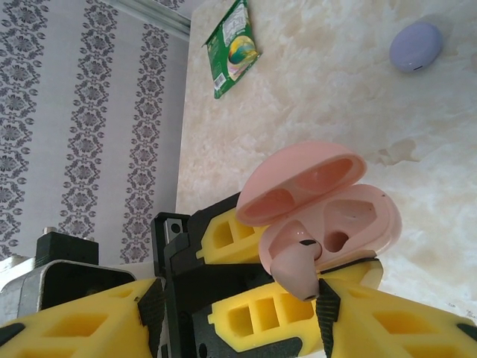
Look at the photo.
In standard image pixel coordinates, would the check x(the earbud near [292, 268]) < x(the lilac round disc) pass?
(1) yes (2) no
(1)
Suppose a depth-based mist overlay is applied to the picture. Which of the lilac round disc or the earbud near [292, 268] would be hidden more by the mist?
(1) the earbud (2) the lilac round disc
(2)
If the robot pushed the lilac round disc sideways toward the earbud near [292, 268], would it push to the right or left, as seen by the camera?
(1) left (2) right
(1)
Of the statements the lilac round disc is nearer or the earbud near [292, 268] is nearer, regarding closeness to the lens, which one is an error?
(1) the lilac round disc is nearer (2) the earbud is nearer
(1)
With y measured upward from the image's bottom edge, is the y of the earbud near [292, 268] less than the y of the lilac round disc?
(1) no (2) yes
(2)
